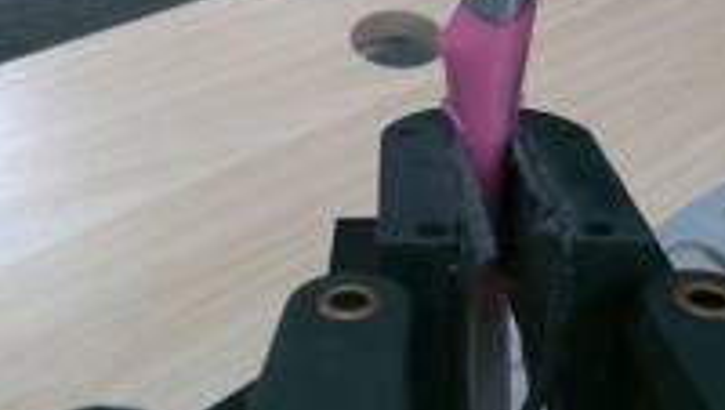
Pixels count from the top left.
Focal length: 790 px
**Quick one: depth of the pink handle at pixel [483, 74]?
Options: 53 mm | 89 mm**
89 mm

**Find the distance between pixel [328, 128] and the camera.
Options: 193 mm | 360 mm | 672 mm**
360 mm

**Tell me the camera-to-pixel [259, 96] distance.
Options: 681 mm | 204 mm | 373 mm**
373 mm

